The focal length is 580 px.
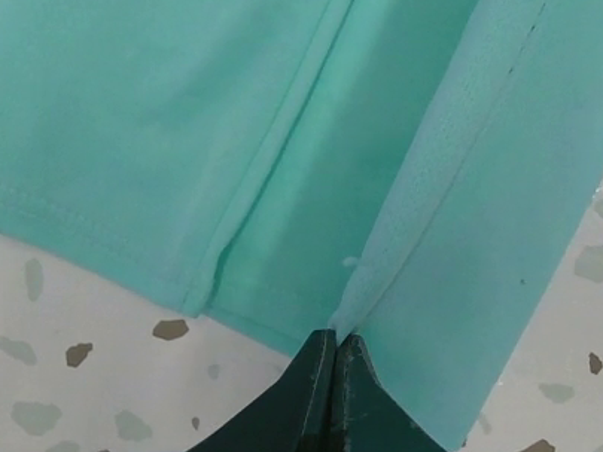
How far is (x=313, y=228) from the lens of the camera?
0.702ft

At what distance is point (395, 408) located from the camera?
9.3cm

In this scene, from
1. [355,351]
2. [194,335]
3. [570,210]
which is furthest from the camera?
[194,335]

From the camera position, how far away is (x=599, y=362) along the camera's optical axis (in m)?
0.210

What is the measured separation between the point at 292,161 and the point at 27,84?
0.096m

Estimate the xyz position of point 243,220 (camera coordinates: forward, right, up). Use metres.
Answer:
(0.216, -0.021, 0.002)

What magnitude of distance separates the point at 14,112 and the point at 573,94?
0.198 meters

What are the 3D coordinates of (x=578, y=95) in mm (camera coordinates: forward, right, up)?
(196, 98, 46)

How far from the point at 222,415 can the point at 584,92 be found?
0.597ft

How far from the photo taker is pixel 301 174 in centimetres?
21.3

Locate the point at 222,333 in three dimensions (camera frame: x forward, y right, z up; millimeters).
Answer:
(226, -30, -41)

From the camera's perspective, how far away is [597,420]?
0.213m

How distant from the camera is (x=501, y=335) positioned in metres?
0.212

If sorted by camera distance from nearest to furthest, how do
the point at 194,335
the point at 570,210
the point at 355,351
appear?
the point at 355,351, the point at 570,210, the point at 194,335

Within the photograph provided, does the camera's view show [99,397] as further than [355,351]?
Yes

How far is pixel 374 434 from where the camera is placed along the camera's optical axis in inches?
3.21

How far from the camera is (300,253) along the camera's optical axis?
0.216 meters

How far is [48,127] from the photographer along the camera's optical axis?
0.219m

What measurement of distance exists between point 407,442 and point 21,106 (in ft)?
0.636

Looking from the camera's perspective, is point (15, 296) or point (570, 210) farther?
point (15, 296)

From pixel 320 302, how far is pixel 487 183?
75 millimetres

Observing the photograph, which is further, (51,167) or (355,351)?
(51,167)
